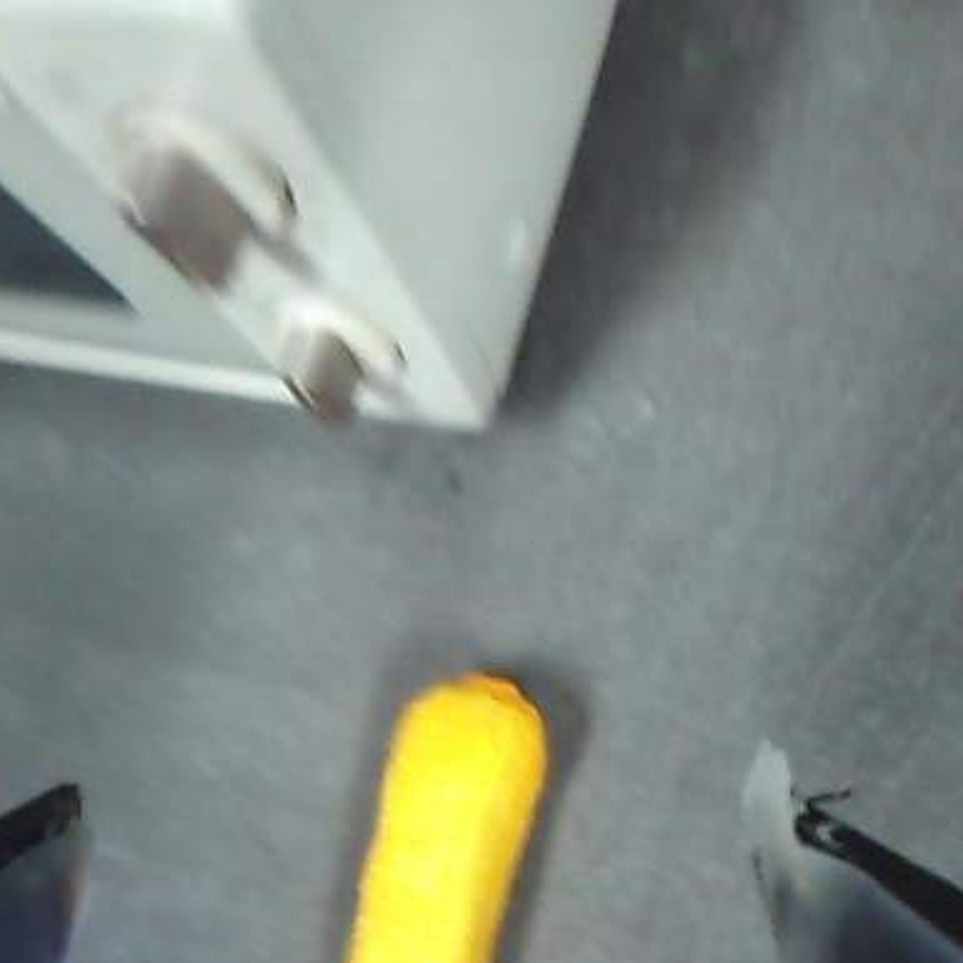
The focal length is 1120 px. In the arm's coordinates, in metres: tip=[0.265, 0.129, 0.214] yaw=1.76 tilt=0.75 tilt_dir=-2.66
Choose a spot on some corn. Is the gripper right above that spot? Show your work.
Corn: pixel (463, 781)
Spot straight below the gripper: (608, 922)
Gap right in the image ~ -0.032 m
Gap up in the image ~ 0.034 m
Image right, in the arm's axes = (cos(yaw), sin(yaw)) = (cos(1.76), sin(1.76)) = (-0.188, 0.982)
Image up, in the arm's axes = (-sin(yaw), cos(yaw)) = (-0.982, -0.188)
Move = gap right * image right + gap up * image up = -0.032 * (-0.188, 0.982) + 0.034 * (-0.982, -0.188) = (-0.027, -0.038) m
New position = tip + move = (0.265, 0.129) + (-0.027, -0.038) = (0.238, 0.091) m
Distance to move = sqrt((-0.027)**2 + (-0.038)**2) = 0.047 m
Lined up (within 0.02 m)? 0.047 >= 0.02, so no
